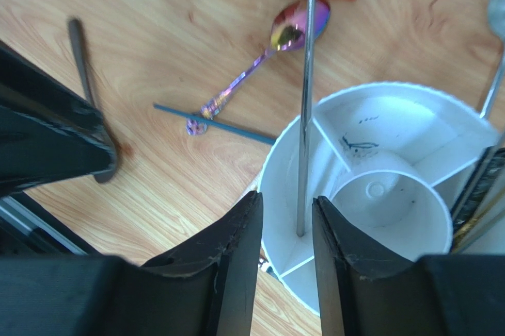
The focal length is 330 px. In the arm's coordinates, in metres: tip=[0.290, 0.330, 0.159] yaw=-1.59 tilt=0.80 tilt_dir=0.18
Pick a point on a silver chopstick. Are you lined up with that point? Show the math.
Silver chopstick: pixel (306, 115)
Spot straight below the gripper: (322, 164)
Error right in the picture: about 0.000 m
Error up in the picture: about 0.039 m
Picture right, in the arm's axes = (cos(yaw), sin(yaw)) = (cos(-1.59), sin(-1.59)) = (-0.019, -1.000)
Picture up, in the arm's axes = (-sin(yaw), cos(yaw)) = (1.000, -0.019)
Move = error right * picture right + error up * picture up = 0.000 * (-0.019, -1.000) + 0.039 * (1.000, -0.019) = (0.039, -0.001) m
Target = tip + move = (0.290, 0.330) + (0.039, -0.001) = (0.329, 0.329) m
Distance to move = sqrt(0.039^2 + (-0.001)^2) = 0.039 m
Lined up (within 0.02 m)? 0.039 >= 0.02, so no
